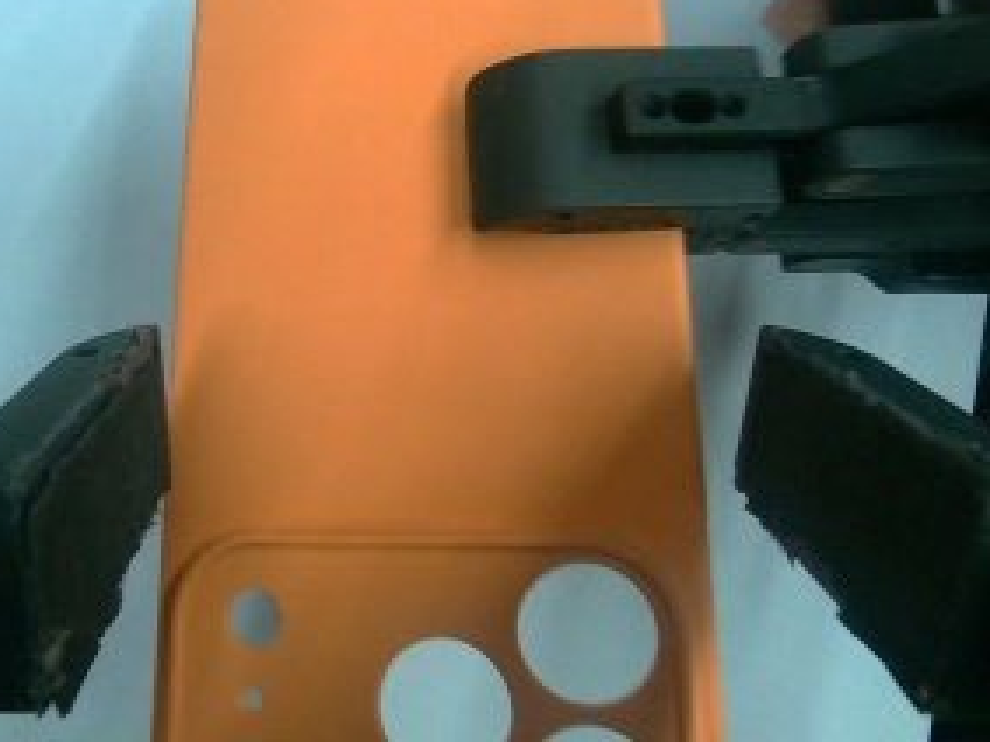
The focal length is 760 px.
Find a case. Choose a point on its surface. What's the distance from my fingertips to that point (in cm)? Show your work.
Where the fingertips would meet: pixel (453, 372), depth ~ 11.4 cm
Case: pixel (435, 337), depth ~ 8.5 cm
Ahead = object depth - fingertip depth = 8.5 - 11.4 = -2.9 cm
Right of the fingertips ~ -0.4 cm
Down from the fingertips ~ -0.6 cm
Straight-line distance = sqrt(ahead**2 + right**2 + down**2) = sqrt((-2.9)**2 + (-0.4)**2 + (-0.6)**2) = 3.0 cm
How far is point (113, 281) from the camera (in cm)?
18.0
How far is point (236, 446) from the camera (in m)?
0.08
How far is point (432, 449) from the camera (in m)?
0.08
